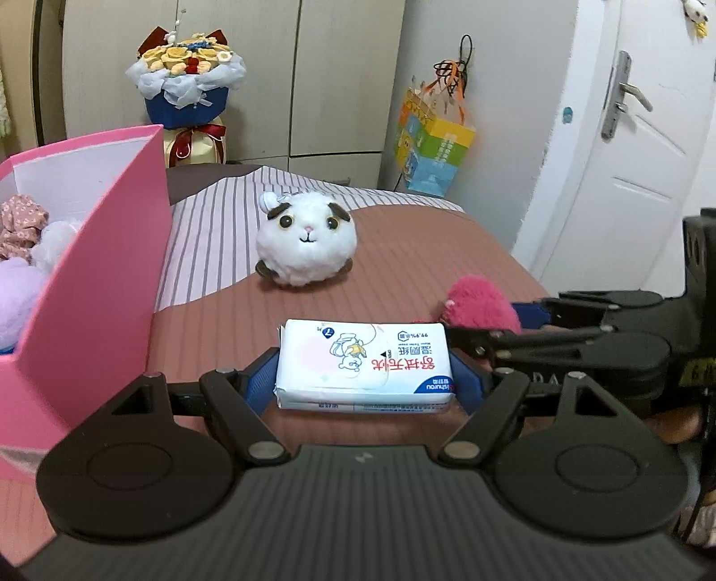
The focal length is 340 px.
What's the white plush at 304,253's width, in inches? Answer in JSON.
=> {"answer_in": 2.8}
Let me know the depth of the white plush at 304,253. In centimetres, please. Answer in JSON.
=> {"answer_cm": 22.4}
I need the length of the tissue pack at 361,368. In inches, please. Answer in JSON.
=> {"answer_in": 2.9}
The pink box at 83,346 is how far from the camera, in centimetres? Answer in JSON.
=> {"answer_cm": 9.5}
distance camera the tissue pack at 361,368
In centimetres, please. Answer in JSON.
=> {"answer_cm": 13.7}
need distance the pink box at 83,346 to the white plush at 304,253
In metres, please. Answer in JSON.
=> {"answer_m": 0.153}
